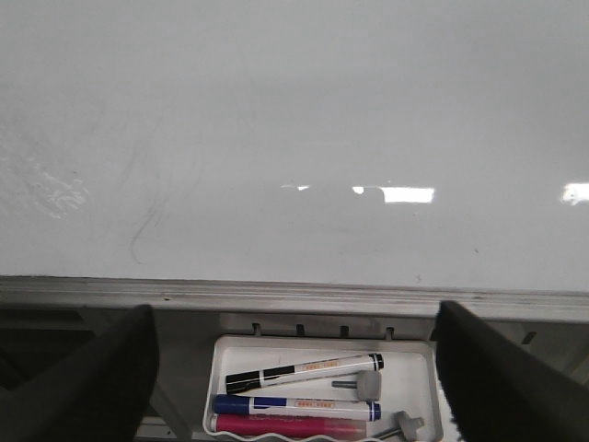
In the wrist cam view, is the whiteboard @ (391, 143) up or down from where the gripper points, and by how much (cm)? up: 1.5 cm
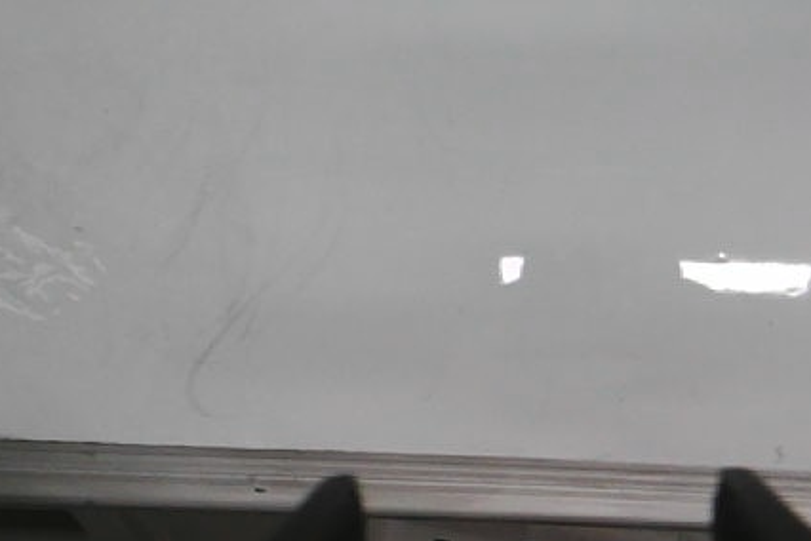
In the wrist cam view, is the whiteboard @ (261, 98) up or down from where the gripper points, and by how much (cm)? up: 2.4 cm
